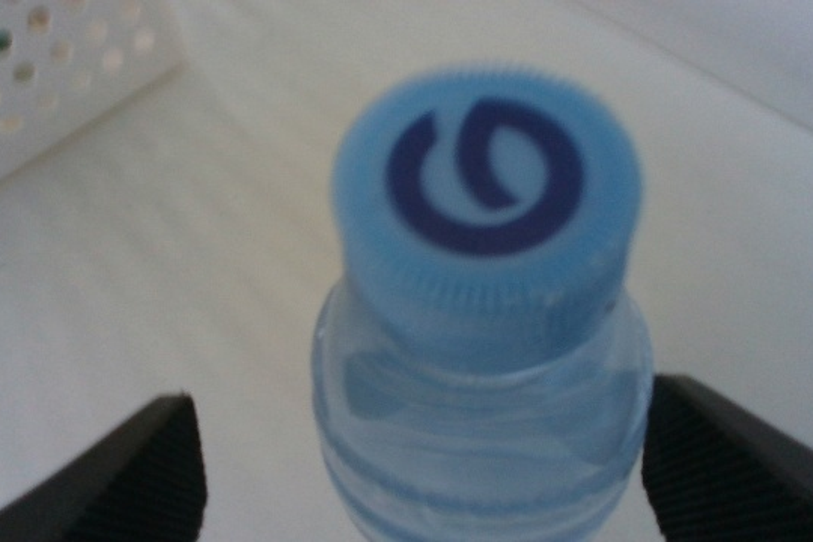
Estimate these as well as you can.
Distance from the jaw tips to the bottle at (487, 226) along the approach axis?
about 5.0in

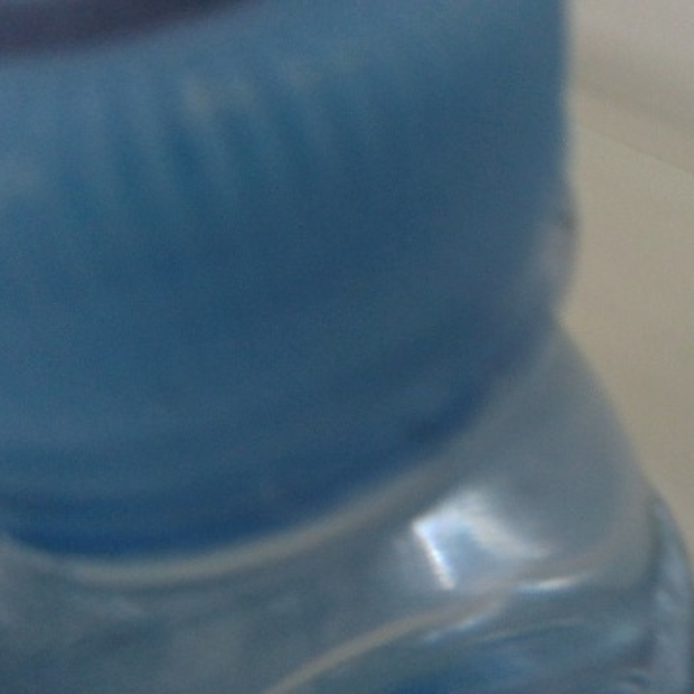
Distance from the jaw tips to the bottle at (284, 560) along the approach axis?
about 2.5in

